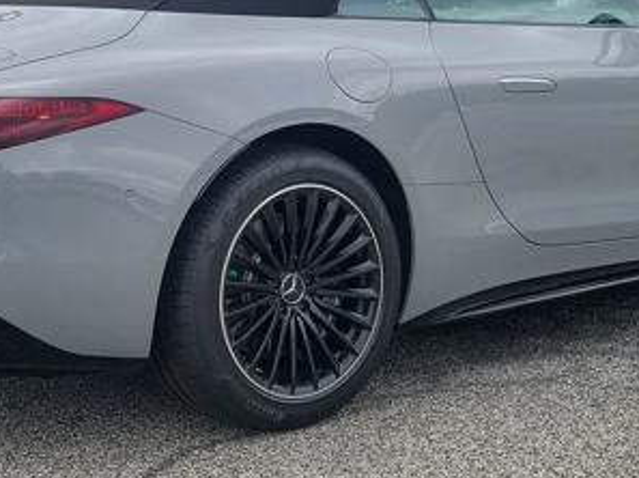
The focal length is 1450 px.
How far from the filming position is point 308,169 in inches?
144

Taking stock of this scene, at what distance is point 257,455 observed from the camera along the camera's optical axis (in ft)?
11.6

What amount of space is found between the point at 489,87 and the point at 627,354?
939mm

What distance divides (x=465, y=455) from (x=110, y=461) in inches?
33.4

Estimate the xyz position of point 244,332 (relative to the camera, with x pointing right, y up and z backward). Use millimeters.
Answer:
(-187, -231, -3612)

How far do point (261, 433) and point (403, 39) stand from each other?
1.14m

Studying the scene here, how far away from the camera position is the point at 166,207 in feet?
11.2

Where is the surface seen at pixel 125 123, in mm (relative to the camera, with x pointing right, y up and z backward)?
(-452, 269, -3381)

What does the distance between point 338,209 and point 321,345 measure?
0.35 metres

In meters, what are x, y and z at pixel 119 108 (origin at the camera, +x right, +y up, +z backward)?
(-0.47, 0.30, -3.38)

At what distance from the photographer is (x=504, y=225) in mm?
4142

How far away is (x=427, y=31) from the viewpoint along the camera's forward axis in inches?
160

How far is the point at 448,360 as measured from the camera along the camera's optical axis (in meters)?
4.39

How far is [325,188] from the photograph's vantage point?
3.70 meters

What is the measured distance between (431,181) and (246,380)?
786 millimetres

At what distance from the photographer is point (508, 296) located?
4.23 meters

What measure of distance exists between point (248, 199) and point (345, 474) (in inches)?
27.7

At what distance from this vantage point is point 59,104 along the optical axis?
332 cm
